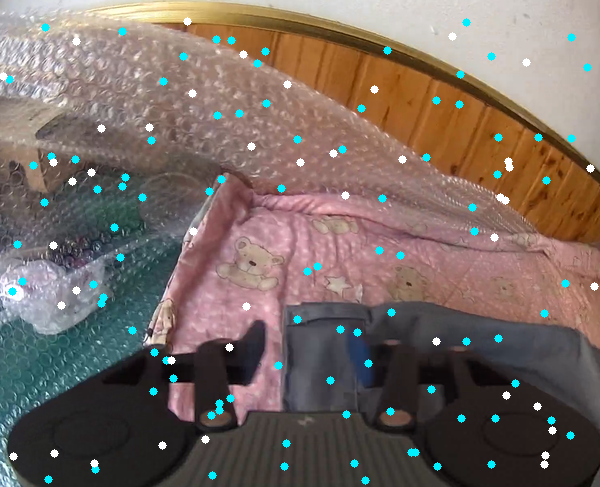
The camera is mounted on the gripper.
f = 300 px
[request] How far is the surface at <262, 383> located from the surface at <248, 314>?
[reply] That's roughly 62 millimetres.
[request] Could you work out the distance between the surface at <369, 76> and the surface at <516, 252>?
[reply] About 384 millimetres.
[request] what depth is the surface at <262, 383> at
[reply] I'd say 195 millimetres.
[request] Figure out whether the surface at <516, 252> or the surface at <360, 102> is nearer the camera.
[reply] Going with the surface at <360, 102>.
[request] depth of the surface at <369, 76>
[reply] Its depth is about 284 millimetres.
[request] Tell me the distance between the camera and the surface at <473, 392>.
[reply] It's roughly 60 millimetres from the lens.
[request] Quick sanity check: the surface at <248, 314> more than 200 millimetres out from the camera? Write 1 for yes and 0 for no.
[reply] 1
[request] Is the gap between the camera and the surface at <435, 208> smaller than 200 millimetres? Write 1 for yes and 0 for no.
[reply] 0
